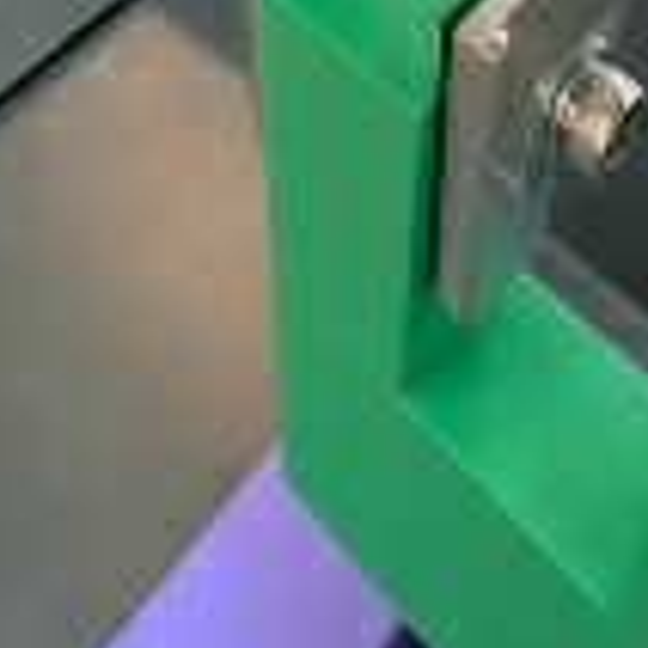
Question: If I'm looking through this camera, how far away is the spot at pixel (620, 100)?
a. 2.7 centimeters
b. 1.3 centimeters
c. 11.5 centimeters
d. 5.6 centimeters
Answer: c

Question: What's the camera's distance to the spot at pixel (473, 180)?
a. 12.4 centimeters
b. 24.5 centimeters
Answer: a

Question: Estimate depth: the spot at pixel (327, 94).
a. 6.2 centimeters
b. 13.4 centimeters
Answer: b

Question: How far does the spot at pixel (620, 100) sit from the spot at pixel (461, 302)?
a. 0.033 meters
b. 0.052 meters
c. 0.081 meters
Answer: a

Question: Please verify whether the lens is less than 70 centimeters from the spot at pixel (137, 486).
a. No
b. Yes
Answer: b

